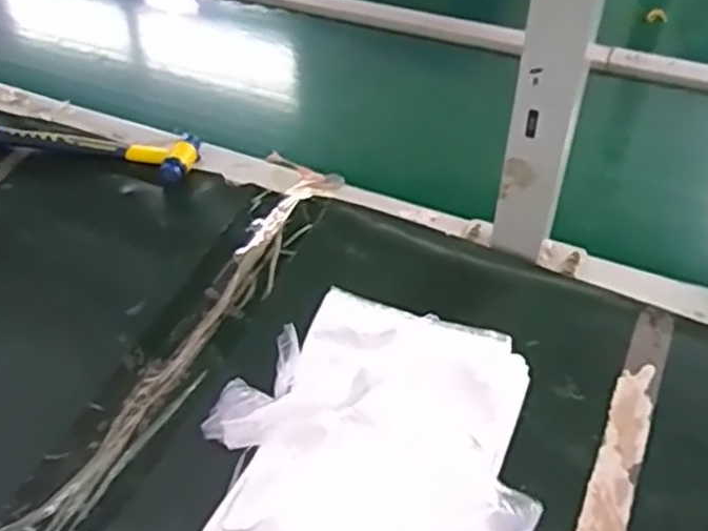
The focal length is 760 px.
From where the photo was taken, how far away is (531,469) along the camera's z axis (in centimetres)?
52.2

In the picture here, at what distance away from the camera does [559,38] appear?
501 mm

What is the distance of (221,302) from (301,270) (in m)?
0.072

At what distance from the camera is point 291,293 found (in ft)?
2.028

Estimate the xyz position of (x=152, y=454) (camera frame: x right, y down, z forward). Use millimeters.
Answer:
(-141, 132, 522)

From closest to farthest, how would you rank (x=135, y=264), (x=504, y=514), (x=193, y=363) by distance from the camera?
(x=504, y=514)
(x=193, y=363)
(x=135, y=264)

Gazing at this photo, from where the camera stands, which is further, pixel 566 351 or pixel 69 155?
pixel 69 155

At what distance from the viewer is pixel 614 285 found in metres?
0.626

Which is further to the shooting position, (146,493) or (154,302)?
(154,302)

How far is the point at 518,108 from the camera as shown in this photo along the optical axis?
54.4cm

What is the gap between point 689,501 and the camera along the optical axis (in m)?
0.507

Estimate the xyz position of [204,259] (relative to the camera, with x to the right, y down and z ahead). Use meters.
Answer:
(-0.132, -0.006, 0.655)

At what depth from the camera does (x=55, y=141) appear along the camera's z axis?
0.749m

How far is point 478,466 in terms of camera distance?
475 millimetres

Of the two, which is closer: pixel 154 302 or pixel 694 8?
pixel 154 302

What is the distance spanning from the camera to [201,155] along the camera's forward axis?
74.9 cm

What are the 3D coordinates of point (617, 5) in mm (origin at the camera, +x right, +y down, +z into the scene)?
(389, -387, 1149)

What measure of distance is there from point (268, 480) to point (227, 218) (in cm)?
30.2

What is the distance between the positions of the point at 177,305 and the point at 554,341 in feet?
0.985

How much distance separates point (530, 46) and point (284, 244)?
0.260 m

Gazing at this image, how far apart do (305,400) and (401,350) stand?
84mm

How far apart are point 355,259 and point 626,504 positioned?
26.6 cm

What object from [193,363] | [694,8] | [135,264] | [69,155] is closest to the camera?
[193,363]
